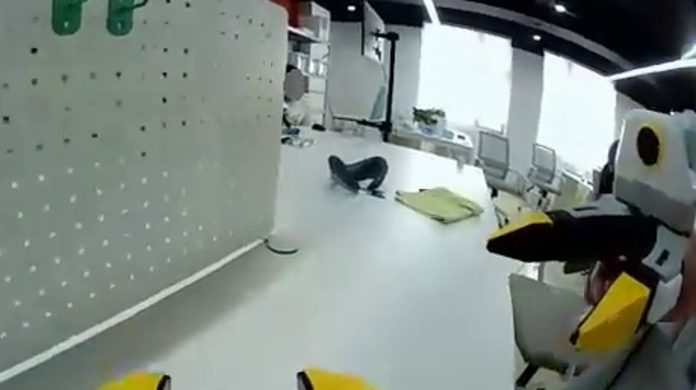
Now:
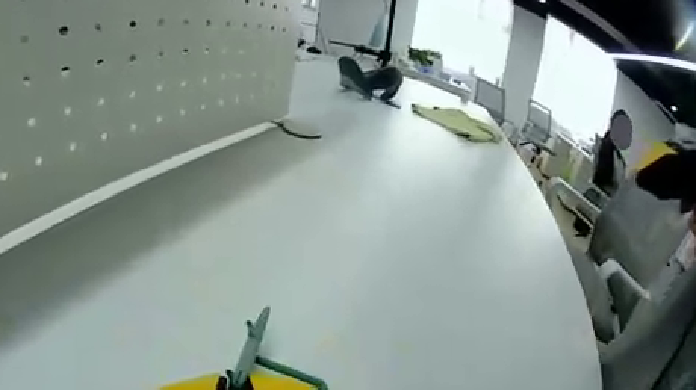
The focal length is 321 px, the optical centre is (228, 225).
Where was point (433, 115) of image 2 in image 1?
[414, 200]
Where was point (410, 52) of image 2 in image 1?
[415, 113]
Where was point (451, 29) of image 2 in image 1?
[454, 83]
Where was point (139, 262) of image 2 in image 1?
[156, 361]
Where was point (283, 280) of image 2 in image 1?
[241, 374]
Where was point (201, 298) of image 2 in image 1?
[191, 384]
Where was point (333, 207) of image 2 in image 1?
[288, 320]
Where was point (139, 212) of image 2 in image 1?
[156, 326]
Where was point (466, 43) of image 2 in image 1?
[468, 95]
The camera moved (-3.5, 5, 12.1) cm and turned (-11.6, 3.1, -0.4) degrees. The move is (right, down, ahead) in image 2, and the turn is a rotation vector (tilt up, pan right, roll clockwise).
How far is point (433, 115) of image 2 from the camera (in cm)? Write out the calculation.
Same point in image 1: (414, 200)
Lens distortion: too large to triangulate
Estimated depth ~ 61.2 cm
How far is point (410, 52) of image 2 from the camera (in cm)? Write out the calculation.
Same point in image 1: (415, 113)
Lens distortion: too large to triangulate
Estimated depth ~ 297.1 cm
